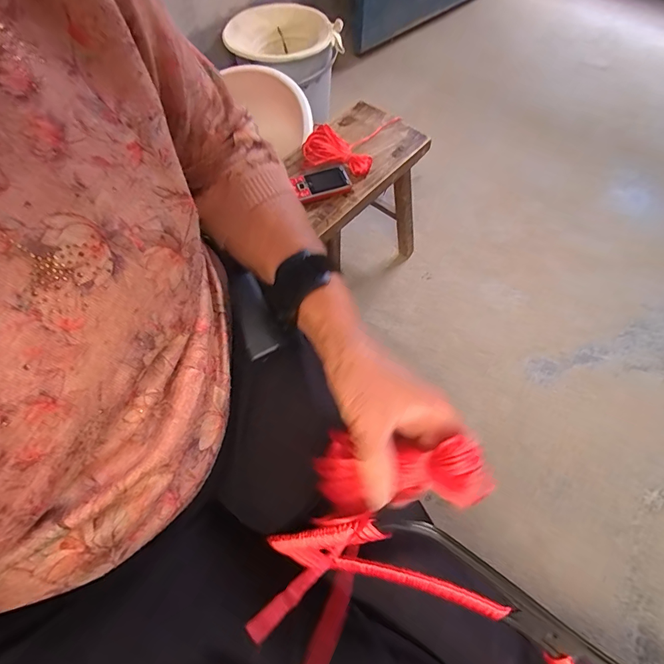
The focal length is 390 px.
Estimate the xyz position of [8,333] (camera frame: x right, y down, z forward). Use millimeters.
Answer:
(-143, 1, 174)

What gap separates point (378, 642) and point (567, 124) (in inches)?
70.09

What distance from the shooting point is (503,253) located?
3.471ft

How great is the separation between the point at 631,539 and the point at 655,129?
147.3 cm

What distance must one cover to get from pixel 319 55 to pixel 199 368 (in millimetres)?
1157

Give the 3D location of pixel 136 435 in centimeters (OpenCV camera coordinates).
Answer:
(-12.1, 6.4, 24.4)

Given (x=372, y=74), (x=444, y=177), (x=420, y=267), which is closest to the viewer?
(x=420, y=267)

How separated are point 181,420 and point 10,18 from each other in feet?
0.690

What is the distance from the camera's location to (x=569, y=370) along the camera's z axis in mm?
889

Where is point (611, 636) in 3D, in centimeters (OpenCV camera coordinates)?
(47.1, 51.4, 66.4)

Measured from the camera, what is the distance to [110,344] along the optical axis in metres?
0.206

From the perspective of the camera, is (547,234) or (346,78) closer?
(547,234)

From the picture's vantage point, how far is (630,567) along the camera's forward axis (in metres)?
0.710

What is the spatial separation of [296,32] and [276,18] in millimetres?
78

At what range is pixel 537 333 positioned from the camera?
0.940 m

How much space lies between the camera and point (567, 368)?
35.09 inches

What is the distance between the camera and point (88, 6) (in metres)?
0.180

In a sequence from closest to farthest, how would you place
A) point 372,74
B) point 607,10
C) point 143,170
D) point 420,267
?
1. point 143,170
2. point 420,267
3. point 372,74
4. point 607,10

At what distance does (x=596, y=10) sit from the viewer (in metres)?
1.983

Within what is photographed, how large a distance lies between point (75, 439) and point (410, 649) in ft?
1.014

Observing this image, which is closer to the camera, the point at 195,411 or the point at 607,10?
the point at 195,411

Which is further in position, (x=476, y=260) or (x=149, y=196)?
(x=476, y=260)

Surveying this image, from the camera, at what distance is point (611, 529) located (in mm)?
736
